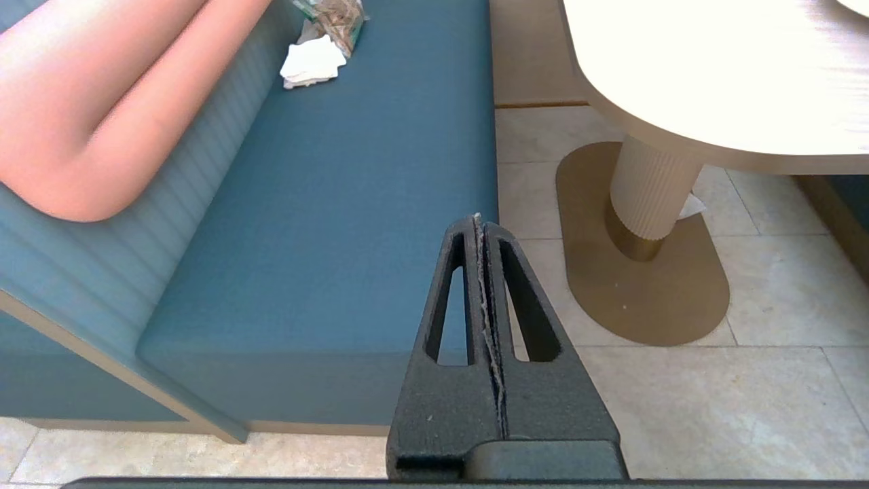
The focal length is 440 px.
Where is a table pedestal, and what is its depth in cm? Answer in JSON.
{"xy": [647, 280], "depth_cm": 106.2}
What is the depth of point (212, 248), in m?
0.678
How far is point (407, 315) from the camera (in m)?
0.569
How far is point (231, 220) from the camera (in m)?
0.714
